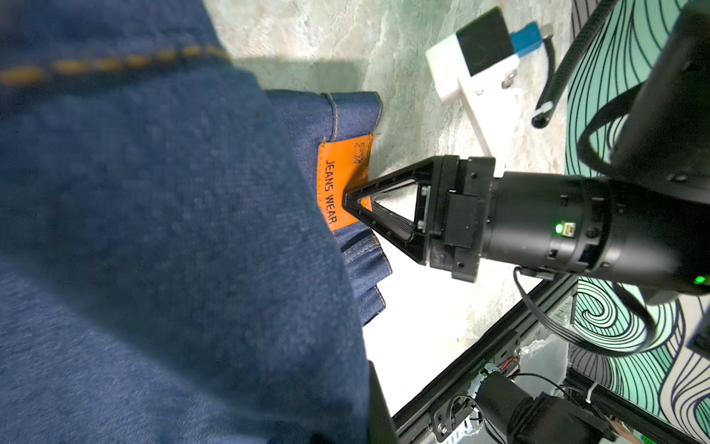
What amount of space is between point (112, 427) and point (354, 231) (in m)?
0.17

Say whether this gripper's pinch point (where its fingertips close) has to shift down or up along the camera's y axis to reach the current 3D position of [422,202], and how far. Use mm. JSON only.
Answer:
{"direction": "up", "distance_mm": 66}

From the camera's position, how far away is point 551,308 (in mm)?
478

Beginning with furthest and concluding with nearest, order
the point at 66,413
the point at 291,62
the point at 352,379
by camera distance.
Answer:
the point at 291,62 > the point at 66,413 > the point at 352,379

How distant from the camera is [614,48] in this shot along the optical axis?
361 millimetres

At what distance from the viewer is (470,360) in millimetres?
376

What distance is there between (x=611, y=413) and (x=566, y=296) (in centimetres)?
25.2

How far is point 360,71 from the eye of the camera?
8.10 inches

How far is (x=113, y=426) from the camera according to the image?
0.422ft

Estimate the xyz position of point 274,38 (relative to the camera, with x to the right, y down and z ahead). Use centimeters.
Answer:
(-5.2, -12.2, 17.2)

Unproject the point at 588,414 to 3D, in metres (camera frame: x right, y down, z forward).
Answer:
(0.275, 0.200, 0.286)

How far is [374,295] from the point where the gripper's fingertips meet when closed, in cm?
12.9

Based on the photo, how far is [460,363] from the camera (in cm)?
37.2

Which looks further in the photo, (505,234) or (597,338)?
(597,338)

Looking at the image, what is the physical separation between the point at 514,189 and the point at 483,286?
10.28 inches

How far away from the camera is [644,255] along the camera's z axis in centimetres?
11.9

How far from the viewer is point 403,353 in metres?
0.31

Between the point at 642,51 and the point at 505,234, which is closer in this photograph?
the point at 505,234

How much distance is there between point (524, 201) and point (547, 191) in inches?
0.52

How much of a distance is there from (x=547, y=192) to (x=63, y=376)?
9.91 inches

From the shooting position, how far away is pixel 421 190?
154mm

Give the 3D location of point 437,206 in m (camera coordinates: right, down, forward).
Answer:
(0.049, -0.011, 0.139)

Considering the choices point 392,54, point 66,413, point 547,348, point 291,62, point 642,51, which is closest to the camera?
point 66,413

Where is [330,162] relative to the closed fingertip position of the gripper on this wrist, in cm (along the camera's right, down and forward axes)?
(-1.3, -9.3, 7.8)

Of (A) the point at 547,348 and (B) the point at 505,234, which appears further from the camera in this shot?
(A) the point at 547,348

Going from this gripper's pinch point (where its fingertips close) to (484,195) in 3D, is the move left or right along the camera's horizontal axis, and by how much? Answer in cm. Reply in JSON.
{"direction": "right", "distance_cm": 7.0}

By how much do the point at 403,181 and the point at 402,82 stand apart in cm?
11.8
